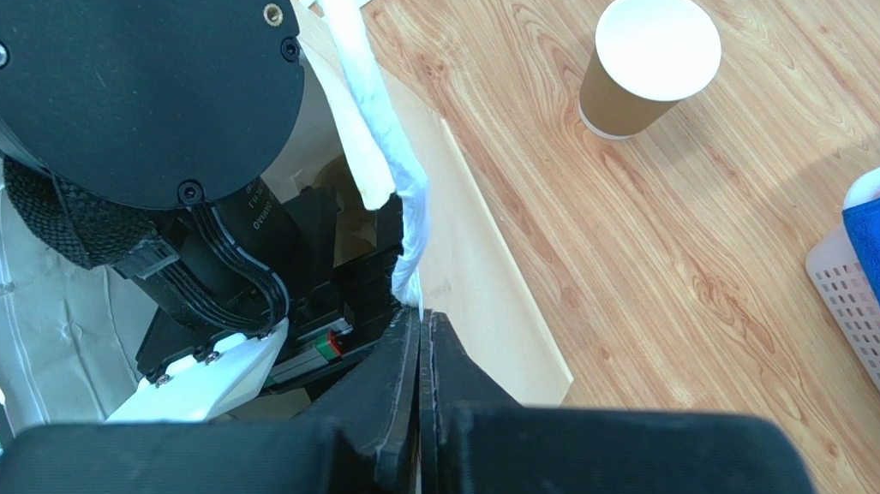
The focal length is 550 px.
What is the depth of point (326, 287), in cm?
18.9
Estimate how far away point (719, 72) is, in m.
0.49
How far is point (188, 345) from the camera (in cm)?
18.9
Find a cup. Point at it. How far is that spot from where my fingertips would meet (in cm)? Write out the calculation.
Where the fingertips would meet: pixel (416, 326), depth ≈ 14.9 cm
Cup: pixel (655, 56), depth ≈ 38.5 cm
Ahead = object depth − fingertip depth = 38.5 − 14.9 = 23.6 cm
Right of the fingertips ≈ 16.7 cm
Down from the fingertips ≈ -16.2 cm
Distance = √(ahead² + right² + down²) = √(23.6² + 16.7² + (-16.2)²) = 33.1 cm
